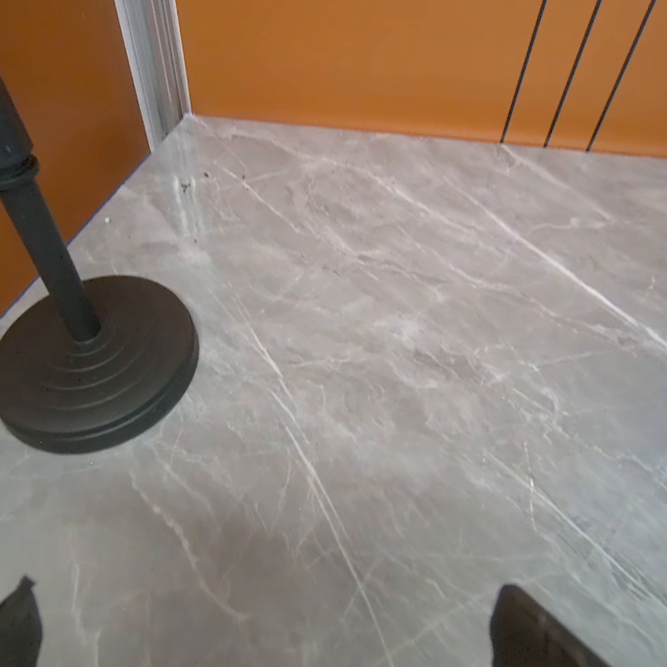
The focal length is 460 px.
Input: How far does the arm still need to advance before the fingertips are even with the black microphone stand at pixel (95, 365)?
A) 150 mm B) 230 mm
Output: A
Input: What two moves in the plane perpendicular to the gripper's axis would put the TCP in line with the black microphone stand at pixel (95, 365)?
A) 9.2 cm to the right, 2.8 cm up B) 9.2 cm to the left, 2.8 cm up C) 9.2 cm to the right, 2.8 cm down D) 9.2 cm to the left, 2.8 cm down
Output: D
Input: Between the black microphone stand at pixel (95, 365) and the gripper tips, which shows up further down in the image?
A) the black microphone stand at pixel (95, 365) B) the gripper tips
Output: B
